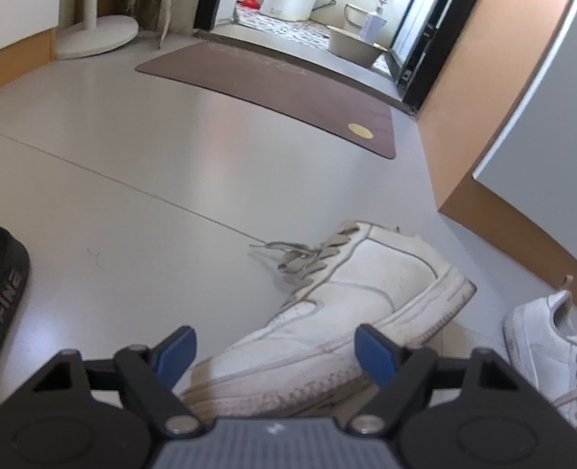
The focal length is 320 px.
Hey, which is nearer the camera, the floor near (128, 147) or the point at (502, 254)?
That's the floor near (128, 147).
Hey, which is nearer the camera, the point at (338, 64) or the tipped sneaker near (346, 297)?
That's the tipped sneaker near (346, 297).
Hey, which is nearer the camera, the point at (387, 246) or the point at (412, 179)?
That's the point at (387, 246).
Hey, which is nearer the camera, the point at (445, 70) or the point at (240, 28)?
That's the point at (445, 70).
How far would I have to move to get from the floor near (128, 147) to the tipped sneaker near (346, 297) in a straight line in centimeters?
Just about 34.8 centimeters.
